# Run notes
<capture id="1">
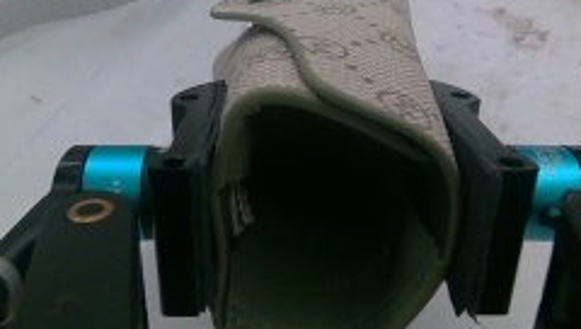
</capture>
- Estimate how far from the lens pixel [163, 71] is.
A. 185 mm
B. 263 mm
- A
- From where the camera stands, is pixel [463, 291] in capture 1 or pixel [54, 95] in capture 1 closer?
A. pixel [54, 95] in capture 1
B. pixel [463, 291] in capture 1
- B
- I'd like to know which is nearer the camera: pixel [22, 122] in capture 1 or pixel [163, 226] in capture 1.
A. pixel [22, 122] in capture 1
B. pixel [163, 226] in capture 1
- B
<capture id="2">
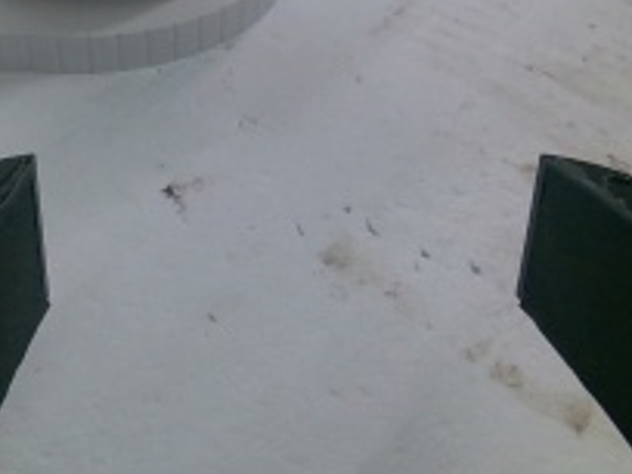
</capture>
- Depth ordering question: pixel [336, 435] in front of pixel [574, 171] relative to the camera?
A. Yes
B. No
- B
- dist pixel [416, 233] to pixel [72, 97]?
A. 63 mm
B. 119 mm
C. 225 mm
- B
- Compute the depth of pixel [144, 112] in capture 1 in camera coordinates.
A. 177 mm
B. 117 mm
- A
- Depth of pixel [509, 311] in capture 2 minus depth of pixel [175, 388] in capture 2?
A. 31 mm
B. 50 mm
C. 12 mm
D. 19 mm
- A
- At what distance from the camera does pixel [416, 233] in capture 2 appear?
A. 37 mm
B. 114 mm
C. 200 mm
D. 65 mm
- C
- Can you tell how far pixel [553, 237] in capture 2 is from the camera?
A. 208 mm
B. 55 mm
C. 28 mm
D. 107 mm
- D
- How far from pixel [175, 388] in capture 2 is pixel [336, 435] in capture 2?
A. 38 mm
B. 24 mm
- A
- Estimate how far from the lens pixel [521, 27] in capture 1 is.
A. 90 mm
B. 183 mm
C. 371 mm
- B
